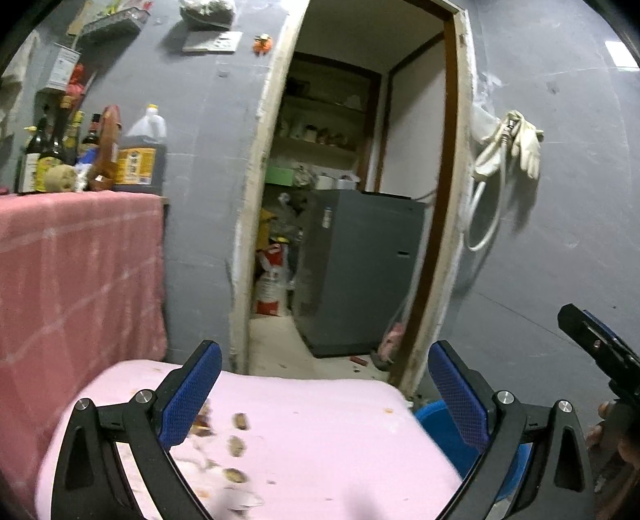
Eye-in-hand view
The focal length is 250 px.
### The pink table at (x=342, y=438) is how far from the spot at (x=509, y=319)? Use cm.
74.3 cm

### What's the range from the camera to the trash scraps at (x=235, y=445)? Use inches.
8.3 in

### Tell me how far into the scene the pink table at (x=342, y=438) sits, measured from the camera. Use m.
0.242 m

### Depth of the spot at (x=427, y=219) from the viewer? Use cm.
121.5 cm

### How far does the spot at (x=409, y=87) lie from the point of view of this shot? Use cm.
139.9 cm

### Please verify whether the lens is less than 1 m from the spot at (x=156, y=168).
yes

